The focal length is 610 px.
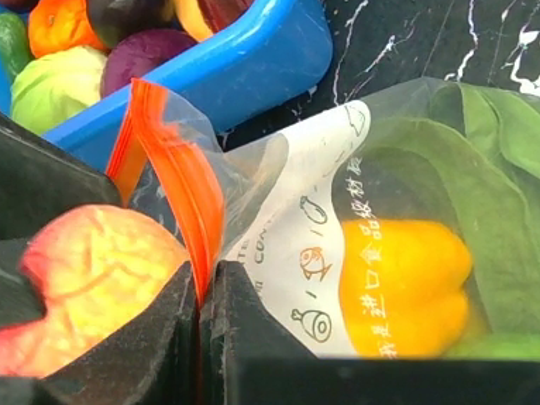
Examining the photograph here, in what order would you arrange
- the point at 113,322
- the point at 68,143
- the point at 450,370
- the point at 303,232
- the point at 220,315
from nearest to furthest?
the point at 450,370, the point at 220,315, the point at 113,322, the point at 303,232, the point at 68,143

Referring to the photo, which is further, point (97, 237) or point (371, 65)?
point (371, 65)

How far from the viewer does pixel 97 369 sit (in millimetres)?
83

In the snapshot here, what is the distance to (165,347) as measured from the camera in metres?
0.091

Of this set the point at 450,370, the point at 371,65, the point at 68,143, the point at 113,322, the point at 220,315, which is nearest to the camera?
the point at 450,370

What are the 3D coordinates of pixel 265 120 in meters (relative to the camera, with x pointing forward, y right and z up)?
(0.417, -0.004, 0.056)

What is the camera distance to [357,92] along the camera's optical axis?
387 mm

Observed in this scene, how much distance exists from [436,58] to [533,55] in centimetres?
5.3

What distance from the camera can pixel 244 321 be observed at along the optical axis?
0.345 ft

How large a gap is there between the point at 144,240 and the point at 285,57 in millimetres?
204

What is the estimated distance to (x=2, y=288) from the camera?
14.6 cm

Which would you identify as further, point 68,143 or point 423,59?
point 423,59

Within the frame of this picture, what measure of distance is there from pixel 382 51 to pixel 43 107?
8.88 inches

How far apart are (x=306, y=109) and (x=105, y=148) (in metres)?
0.134

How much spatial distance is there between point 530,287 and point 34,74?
1.105 feet

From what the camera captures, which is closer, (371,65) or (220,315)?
(220,315)

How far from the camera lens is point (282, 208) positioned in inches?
6.77

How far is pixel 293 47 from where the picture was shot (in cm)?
33.9

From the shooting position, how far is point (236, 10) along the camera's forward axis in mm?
413

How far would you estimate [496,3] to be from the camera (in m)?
0.353

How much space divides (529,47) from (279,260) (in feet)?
0.798

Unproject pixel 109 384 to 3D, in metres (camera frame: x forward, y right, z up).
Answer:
(0.076, -0.020, -0.023)

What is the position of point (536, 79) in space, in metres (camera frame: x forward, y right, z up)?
(0.336, 0.143, 0.066)
